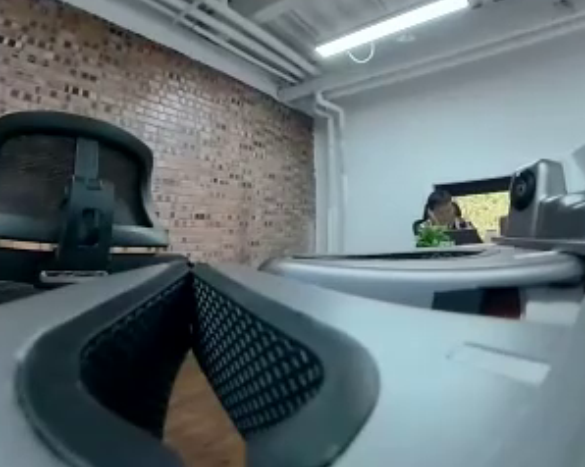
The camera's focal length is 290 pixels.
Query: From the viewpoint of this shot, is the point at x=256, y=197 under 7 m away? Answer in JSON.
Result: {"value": true}
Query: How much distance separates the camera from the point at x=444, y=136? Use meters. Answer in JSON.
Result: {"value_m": 3.09}
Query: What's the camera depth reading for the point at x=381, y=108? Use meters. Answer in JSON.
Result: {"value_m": 3.34}
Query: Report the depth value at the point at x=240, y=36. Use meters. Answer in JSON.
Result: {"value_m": 2.04}
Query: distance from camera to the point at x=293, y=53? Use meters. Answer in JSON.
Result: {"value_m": 2.49}
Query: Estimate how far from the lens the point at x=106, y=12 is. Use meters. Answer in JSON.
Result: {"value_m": 1.34}
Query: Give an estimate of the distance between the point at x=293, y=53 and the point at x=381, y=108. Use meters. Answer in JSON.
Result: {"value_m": 1.34}
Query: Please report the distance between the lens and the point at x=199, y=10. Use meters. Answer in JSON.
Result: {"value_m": 1.66}
